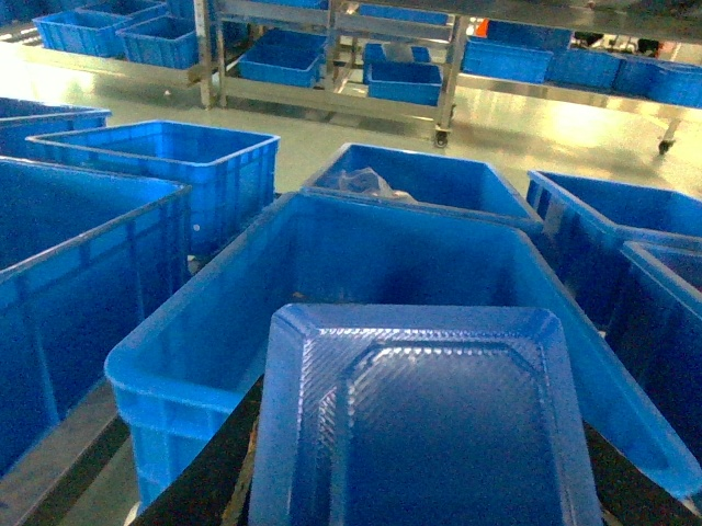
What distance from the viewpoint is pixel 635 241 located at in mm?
588

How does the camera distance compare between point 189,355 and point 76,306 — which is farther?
point 76,306

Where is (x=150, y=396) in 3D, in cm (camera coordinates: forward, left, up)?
(22.1, 10.5, -6.2)

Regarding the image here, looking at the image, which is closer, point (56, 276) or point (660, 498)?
point (660, 498)

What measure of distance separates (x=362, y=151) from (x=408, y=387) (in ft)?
3.31

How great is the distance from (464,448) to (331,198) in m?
0.56

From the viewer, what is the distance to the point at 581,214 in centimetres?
69.5

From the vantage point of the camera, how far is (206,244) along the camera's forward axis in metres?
0.74

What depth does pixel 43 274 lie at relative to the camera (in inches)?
13.85

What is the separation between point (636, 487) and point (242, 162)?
0.85 meters

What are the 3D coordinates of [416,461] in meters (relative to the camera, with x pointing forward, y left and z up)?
(0.060, -0.008, -0.026)

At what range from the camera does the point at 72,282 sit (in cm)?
38.6

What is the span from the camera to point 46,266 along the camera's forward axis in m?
0.35

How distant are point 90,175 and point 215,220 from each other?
7.95 inches

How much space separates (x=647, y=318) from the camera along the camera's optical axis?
1.693 feet

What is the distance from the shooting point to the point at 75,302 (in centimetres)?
39.2
